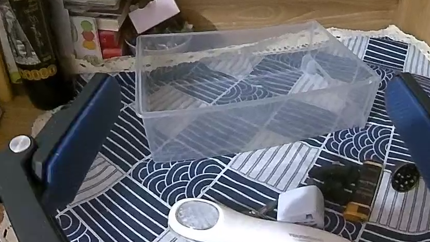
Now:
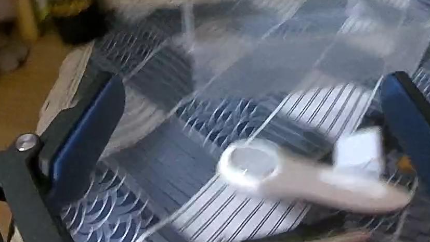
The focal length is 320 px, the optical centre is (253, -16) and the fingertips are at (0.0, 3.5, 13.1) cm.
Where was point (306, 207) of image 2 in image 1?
out of view
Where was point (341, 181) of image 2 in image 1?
[285, 232]
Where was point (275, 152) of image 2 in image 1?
[218, 208]
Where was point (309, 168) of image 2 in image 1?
[249, 222]
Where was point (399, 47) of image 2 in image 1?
[350, 102]
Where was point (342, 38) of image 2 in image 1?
[293, 97]
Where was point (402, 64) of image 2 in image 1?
[353, 119]
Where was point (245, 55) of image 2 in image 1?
[198, 117]
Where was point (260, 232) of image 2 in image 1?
out of view
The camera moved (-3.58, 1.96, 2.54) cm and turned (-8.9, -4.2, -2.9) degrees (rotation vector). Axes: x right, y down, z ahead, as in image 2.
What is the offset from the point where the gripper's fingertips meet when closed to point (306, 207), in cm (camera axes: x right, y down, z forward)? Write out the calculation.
In image 1: out of view, so can't triangulate
Depth by eye ~ 19.4 cm
Right of the camera ~ 4.0 cm
Down from the camera ~ 16.6 cm
Offset = (right, down, depth) - fingertips = (4.0, 16.6, 19.4) - (0.0, 3.5, 13.1) = (4.0, 13.1, 6.3) cm
Between the fingers? no
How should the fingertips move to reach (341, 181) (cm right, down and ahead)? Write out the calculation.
In image 1: (285, 232)
Lens distortion: too large to triangulate
Depth by eye ~ 19.0 cm
Right of the camera ~ 6.3 cm
Down from the camera ~ 14.0 cm
Offset = (right, down, depth) - fingertips = (6.3, 14.0, 19.0) - (0.0, 3.5, 13.1) = (6.3, 10.5, 5.9) cm
Between the fingers? no
